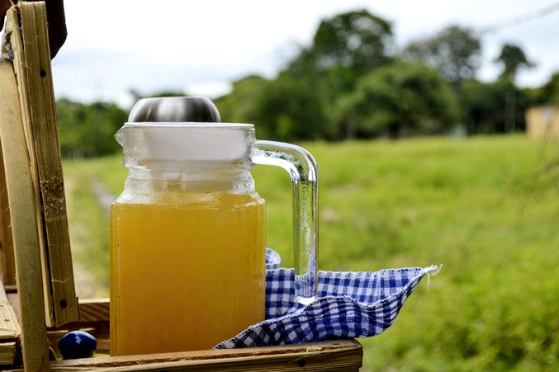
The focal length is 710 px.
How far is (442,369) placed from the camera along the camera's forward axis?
3.14 meters

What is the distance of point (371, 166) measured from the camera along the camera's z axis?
9976 mm

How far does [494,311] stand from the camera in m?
3.53

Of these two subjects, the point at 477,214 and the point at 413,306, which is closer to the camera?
the point at 413,306

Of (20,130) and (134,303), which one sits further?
(134,303)

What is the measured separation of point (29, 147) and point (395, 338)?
10.1 feet

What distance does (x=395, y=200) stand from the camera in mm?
7981

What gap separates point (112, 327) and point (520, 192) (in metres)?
7.45

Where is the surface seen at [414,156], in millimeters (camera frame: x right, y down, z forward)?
(2055, -451, 10753)

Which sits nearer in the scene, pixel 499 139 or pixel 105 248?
pixel 105 248

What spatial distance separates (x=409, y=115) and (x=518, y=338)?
23.6m

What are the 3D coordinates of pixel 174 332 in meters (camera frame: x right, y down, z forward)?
(-0.12, 0.16, 0.79)

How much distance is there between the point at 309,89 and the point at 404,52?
834cm

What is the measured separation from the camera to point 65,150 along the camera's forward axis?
1.11 metres

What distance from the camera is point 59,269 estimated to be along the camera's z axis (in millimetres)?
660

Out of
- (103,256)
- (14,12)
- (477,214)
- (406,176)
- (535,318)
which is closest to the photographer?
(14,12)

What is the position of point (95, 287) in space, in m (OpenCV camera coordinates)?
(-1.21, 0.67, 4.63)

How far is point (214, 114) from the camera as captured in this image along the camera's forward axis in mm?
988

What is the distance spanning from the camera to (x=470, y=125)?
924 inches

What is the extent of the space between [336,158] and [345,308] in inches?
387

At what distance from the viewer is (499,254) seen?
17.0 ft

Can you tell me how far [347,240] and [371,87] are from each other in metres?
21.1

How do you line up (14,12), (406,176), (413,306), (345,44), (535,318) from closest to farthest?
(14,12)
(535,318)
(413,306)
(406,176)
(345,44)
